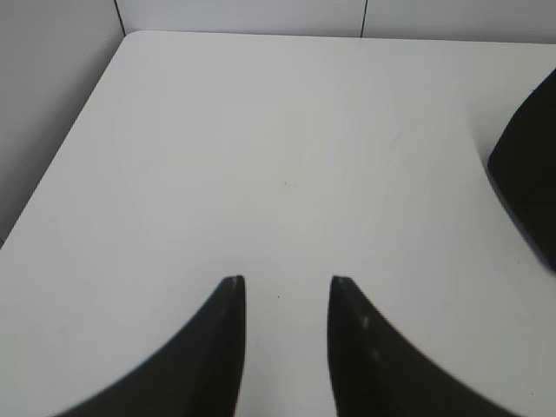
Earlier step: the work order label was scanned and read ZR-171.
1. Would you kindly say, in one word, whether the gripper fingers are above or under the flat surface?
Above
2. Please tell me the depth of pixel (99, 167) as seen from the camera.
421 millimetres
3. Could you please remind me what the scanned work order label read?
It read ZR-171.
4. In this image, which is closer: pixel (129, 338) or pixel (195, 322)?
pixel (195, 322)
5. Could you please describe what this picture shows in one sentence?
Two dark gripper fingers reach in from the bottom over a mostly empty white surface, with part of a black object at the right edge.
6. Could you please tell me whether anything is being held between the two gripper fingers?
No, nothing is held.
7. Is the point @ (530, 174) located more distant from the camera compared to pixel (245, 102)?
nope
